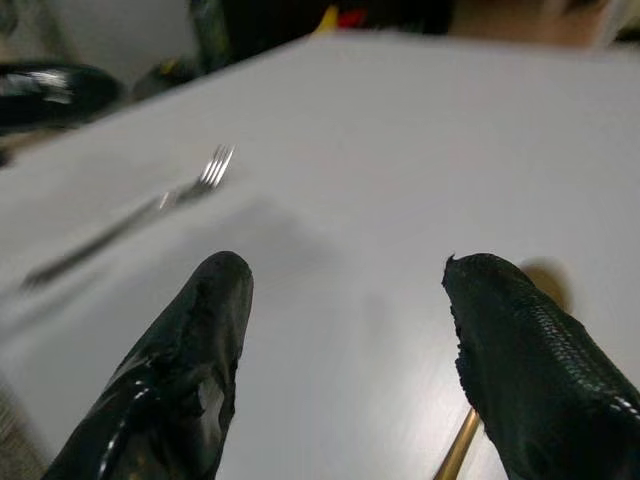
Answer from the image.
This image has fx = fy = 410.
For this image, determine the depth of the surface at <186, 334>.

66mm

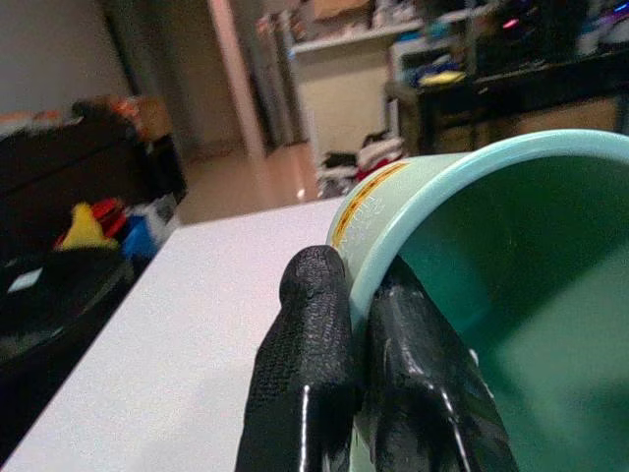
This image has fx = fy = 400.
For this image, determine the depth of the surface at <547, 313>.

127mm

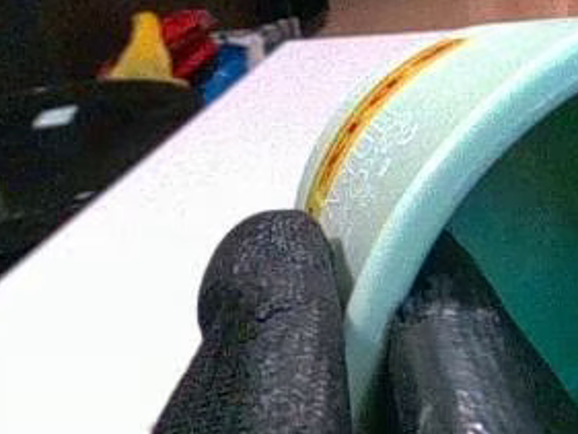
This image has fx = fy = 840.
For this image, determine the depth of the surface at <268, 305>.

69mm

